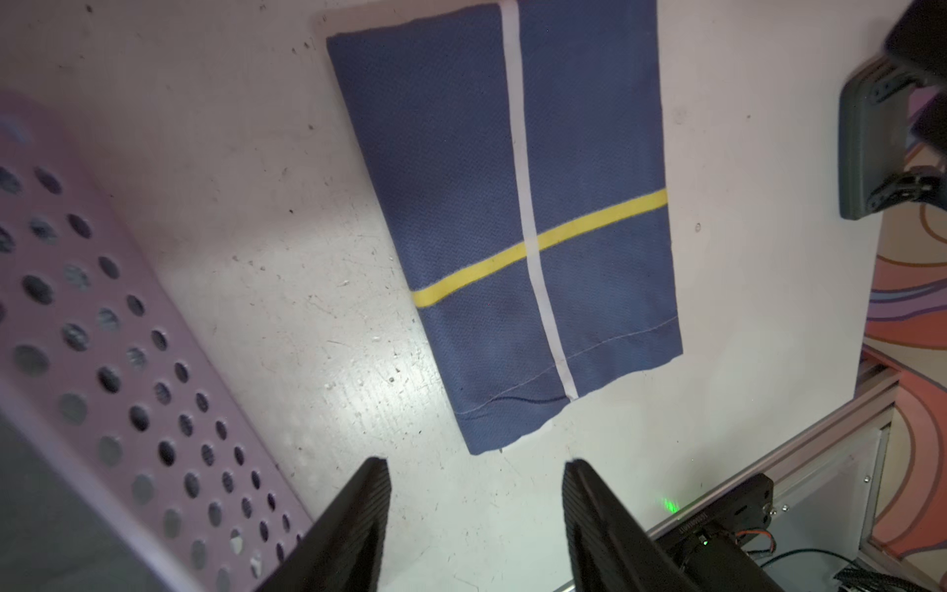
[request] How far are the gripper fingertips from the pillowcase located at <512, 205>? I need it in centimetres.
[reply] 12.5 centimetres
